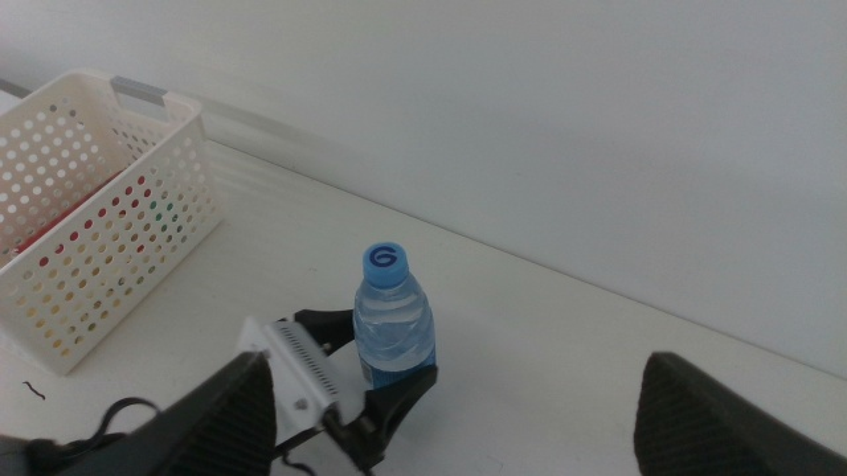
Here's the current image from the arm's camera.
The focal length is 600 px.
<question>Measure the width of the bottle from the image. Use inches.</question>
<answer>about 2.2 in</answer>
